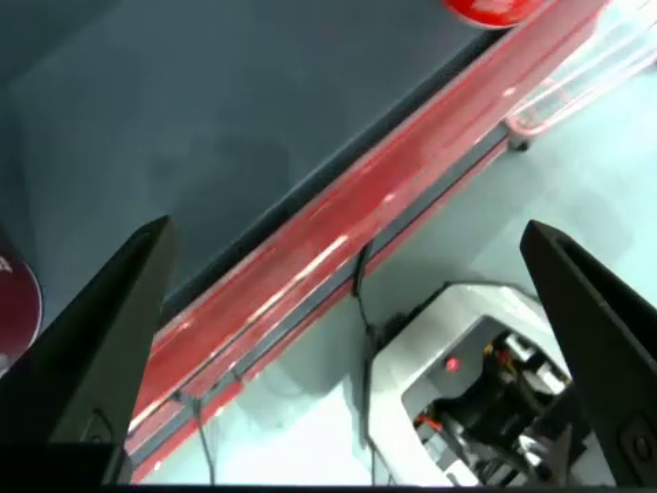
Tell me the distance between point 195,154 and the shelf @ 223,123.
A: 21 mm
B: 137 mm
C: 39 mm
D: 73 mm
A
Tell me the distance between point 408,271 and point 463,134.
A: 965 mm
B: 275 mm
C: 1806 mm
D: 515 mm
A
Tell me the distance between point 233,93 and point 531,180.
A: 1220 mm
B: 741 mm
A
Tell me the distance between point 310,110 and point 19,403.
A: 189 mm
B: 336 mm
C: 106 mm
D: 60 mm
A
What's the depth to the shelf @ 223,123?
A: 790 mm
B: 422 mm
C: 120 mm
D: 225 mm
D
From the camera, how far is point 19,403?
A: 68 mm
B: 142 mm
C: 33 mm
A
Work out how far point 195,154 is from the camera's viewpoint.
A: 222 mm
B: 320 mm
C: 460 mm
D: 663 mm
A
